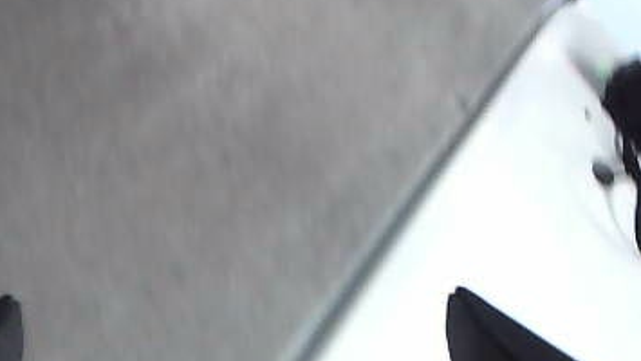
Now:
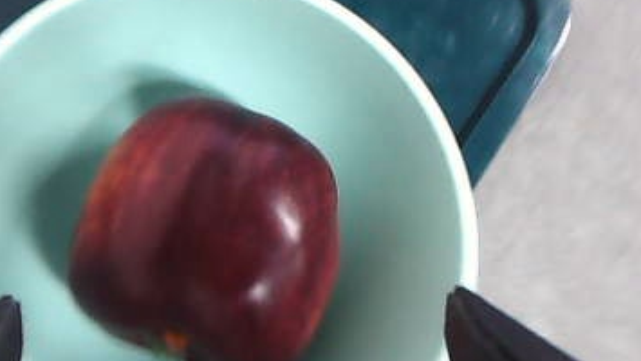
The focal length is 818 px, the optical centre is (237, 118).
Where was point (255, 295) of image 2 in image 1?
out of view
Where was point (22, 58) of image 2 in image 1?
out of view
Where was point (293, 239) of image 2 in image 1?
out of view
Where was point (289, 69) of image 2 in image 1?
out of view
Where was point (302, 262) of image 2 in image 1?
out of view
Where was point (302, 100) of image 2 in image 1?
out of view
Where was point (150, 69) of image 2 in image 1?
out of view
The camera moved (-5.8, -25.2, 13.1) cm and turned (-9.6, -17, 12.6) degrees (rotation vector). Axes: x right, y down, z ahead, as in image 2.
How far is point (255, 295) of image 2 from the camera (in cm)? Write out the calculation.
Match in image 1: out of view, so can't triangulate
Depth by eye ≈ 18.3 cm
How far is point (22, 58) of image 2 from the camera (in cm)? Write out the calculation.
Match in image 1: out of view, so can't triangulate
Depth by eye ≈ 18.8 cm
